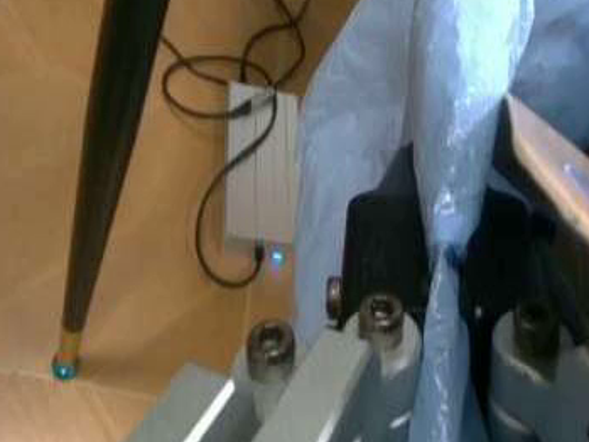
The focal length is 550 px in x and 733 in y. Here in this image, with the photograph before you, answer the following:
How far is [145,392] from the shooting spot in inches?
31.86

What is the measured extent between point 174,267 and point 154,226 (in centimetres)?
6.1

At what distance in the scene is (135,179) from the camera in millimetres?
932

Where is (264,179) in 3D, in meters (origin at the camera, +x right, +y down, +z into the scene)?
(-0.048, -0.053, 0.951)

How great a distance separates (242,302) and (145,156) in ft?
0.815

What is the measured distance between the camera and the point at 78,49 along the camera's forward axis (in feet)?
3.282

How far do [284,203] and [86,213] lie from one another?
1.362 ft

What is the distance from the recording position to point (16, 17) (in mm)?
992

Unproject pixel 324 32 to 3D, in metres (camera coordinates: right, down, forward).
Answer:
(0.069, -0.312, 1.199)

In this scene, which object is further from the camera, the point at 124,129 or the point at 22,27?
the point at 22,27

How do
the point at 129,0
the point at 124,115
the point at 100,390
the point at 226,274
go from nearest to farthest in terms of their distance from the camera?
the point at 129,0 < the point at 124,115 < the point at 100,390 < the point at 226,274

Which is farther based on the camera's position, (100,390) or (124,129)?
(100,390)

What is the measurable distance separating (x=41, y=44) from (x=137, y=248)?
0.330 m

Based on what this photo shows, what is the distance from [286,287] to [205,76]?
345 millimetres

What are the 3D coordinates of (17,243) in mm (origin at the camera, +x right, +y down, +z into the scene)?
(-388, 23, 847)

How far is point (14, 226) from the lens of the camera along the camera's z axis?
33.74 inches

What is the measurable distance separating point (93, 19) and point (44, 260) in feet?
1.197

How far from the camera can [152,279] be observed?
2.876 feet

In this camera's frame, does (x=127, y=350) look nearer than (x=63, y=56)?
Yes

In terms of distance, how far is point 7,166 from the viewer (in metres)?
0.888

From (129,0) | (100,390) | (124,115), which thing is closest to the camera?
(129,0)

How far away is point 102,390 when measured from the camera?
800mm

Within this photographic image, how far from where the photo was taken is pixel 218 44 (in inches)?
43.10
